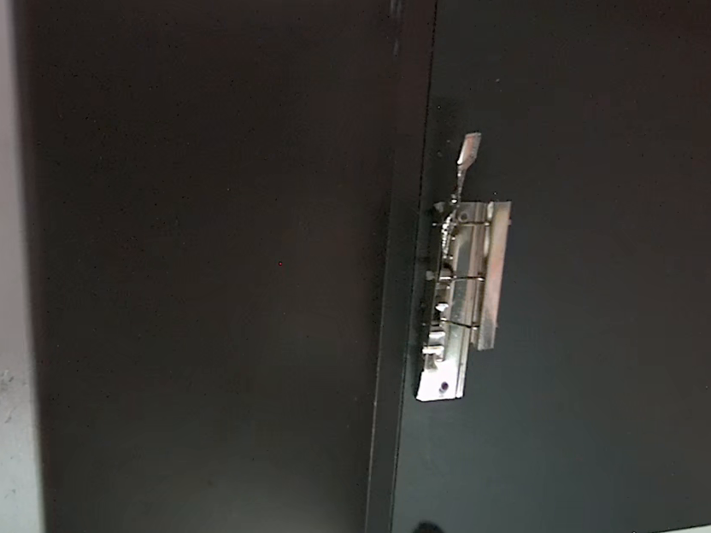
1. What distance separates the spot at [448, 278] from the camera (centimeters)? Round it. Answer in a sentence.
The spot at [448, 278] is at a depth of 30 centimeters.
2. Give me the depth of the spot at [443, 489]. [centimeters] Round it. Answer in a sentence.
The spot at [443, 489] lies at roughly 34 centimeters from the camera.
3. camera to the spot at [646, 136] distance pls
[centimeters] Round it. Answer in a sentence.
The range from the camera to the spot at [646, 136] is 33 centimeters.
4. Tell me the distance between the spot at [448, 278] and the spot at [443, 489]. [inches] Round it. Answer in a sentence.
Measured point to point, the spot at [448, 278] and the spot at [443, 489] are 5 inches apart.
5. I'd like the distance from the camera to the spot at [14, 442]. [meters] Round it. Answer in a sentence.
From the lens, the spot at [14, 442] is about 0.25 meters away.
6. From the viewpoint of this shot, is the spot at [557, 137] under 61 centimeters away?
yes
